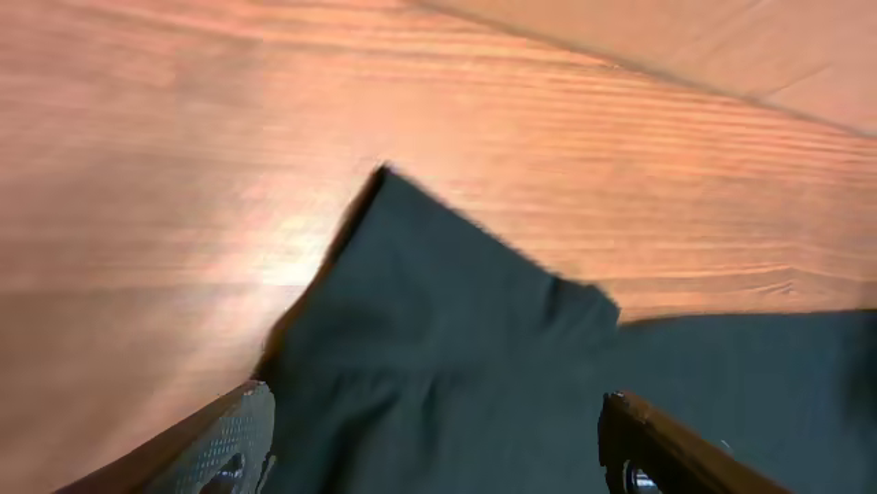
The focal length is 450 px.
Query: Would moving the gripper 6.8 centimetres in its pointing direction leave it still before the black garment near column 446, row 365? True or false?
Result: True.
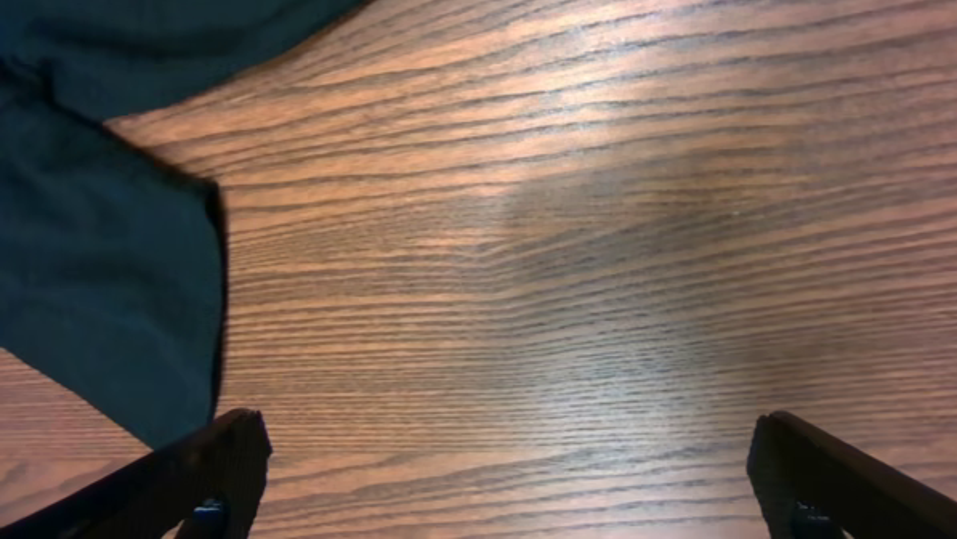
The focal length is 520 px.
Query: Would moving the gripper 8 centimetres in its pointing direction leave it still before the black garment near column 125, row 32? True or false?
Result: True.
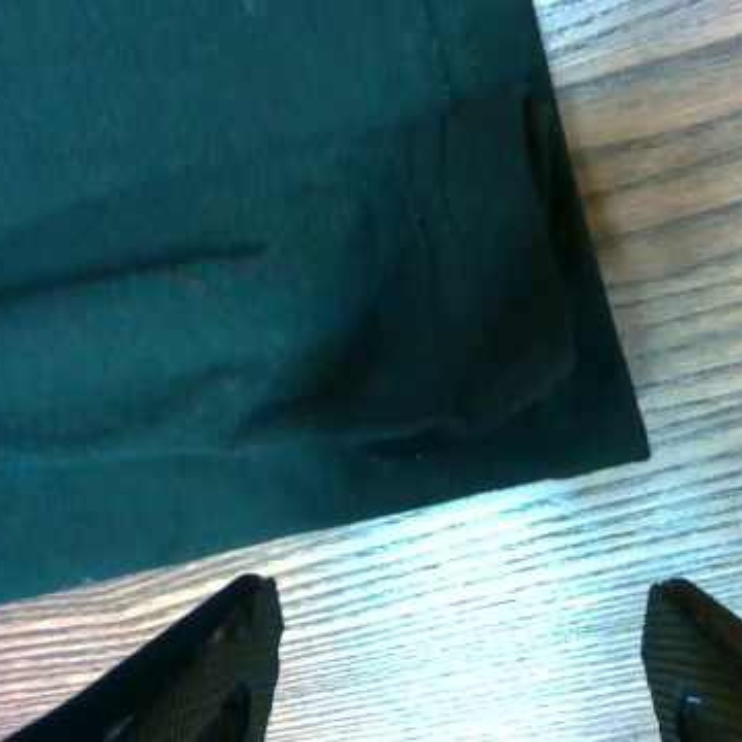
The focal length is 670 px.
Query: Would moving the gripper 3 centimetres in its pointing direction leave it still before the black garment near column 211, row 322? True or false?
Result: True.
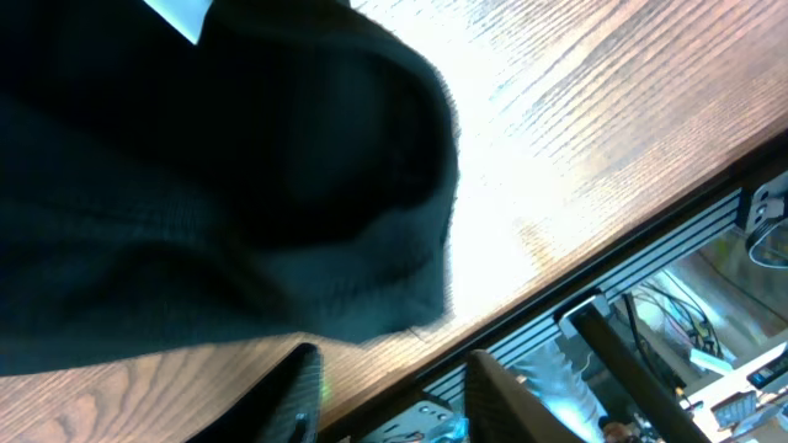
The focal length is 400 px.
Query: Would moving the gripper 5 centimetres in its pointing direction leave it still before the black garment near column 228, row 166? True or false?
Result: True.
